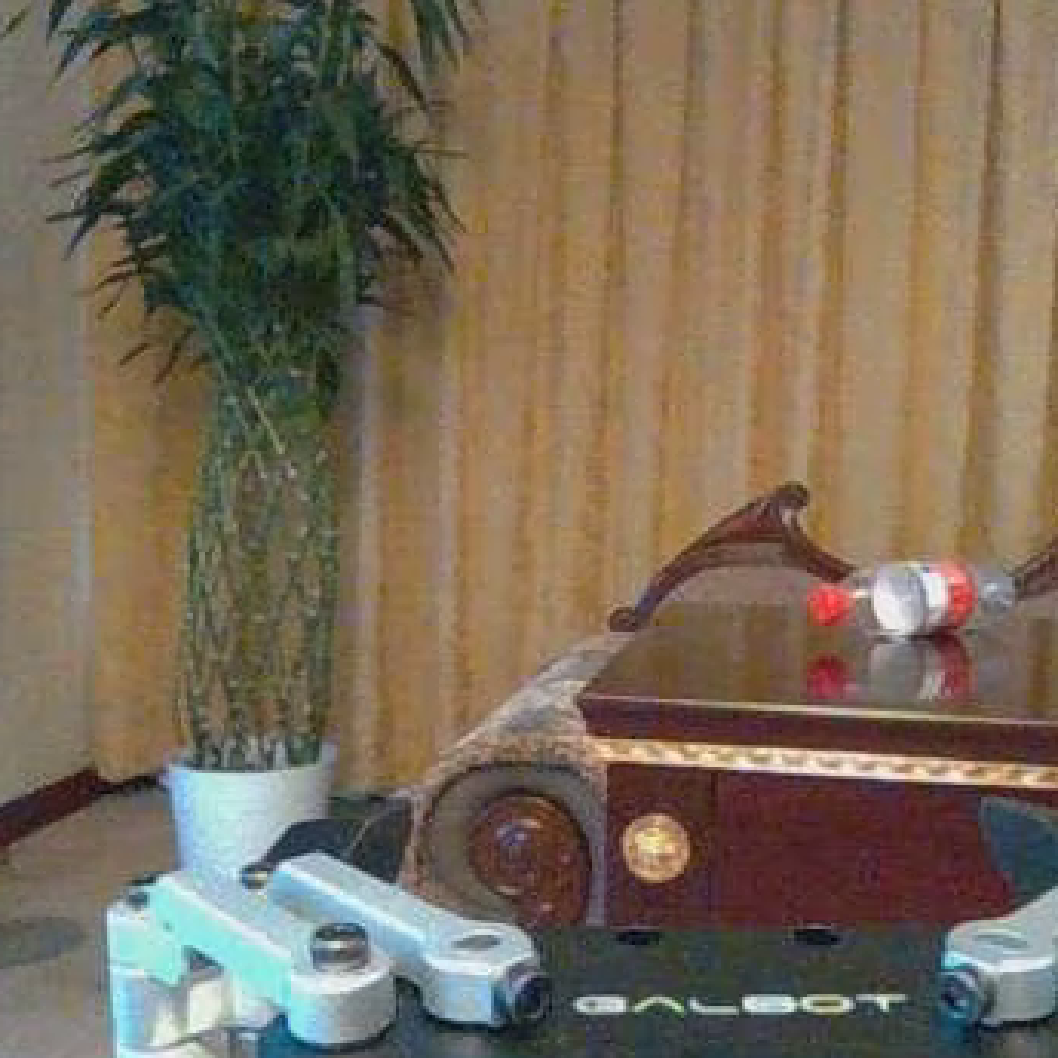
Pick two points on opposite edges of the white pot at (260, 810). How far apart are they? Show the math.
Actual size: about 28.2 cm
Edge pixels: (175, 822), (327, 801)
Apparent size = sqrt((327 - 175)^2 + (822 - 801)^2) = 153 px
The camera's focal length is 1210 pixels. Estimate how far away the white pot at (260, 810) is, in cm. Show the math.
Depth = focal length * actual size / apparent size = 1210 * 28.2 / 153 = 223.0 cm
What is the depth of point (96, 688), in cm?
311.3
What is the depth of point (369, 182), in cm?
228.6
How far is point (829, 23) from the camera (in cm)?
277.8
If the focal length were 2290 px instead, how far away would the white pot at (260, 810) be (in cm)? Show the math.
Depth = focal length * actual size / apparent size = 2290 * 28.2 / 153 = 422.1 cm
